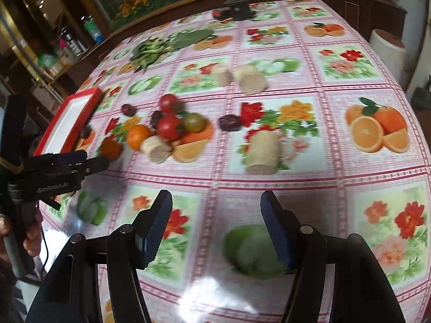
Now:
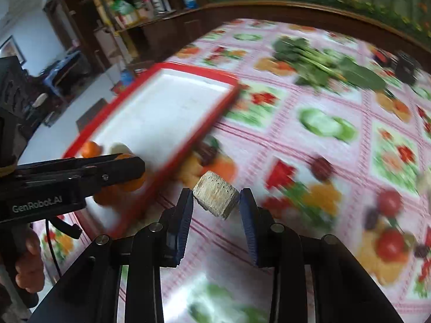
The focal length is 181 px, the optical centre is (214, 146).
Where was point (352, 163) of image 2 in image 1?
[152, 97]
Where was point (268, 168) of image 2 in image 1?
[107, 124]
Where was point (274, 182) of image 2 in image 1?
[109, 129]
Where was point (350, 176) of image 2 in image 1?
[149, 105]
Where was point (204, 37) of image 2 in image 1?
[97, 67]
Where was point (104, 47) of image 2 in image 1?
[44, 102]
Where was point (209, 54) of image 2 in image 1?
[96, 79]
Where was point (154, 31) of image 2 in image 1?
[76, 73]
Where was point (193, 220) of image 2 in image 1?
hidden
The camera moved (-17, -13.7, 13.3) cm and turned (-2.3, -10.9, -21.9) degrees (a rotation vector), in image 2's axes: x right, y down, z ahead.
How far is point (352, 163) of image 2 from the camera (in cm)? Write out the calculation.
Same point in image 1: (152, 97)
Lens distortion: too large to triangulate
Depth ≈ 16.4 cm
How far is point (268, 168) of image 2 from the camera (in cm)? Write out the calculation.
Same point in image 1: (107, 124)
Lens distortion: too large to triangulate
Depth ≈ 19.1 cm
